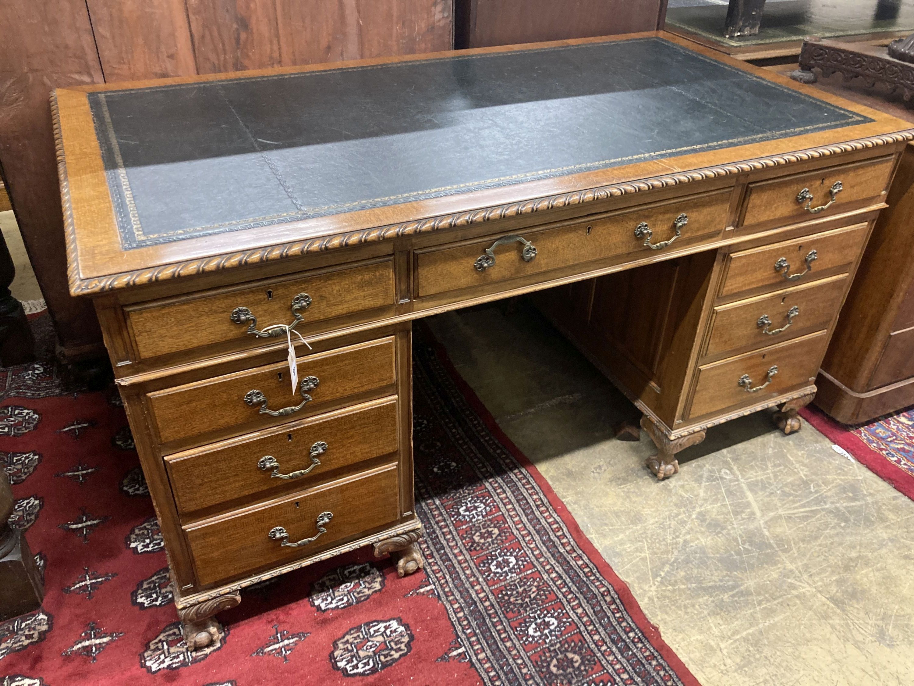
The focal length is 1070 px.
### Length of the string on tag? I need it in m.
Best guess, 0.10 m.

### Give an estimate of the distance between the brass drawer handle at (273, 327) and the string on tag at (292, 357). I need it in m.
Approximately 0.05 m.

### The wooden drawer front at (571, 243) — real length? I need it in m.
I make the wooden drawer front at (571, 243) about 0.51 m.

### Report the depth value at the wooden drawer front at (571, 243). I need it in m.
The depth is 1.75 m.

